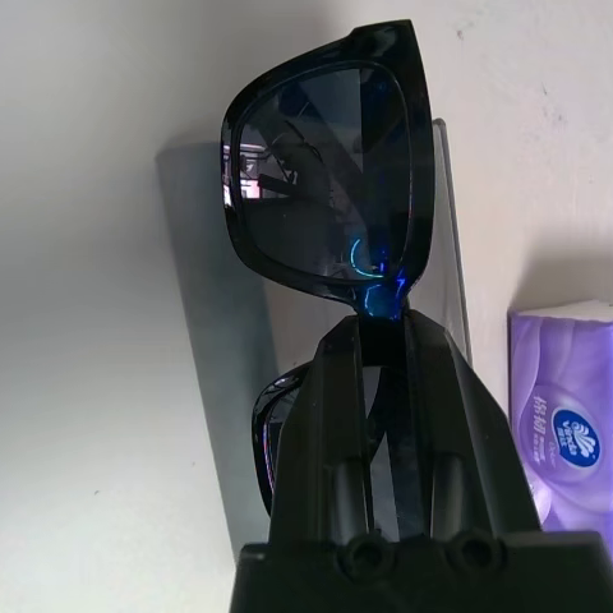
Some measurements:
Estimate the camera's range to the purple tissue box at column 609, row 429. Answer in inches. 8.8 in.
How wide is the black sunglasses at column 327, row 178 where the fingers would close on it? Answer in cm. 5.4 cm or so.
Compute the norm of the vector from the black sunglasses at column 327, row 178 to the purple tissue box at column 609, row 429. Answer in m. About 0.180 m, straight-line.
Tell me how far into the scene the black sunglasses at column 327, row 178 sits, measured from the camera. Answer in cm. It's about 12.5 cm away.
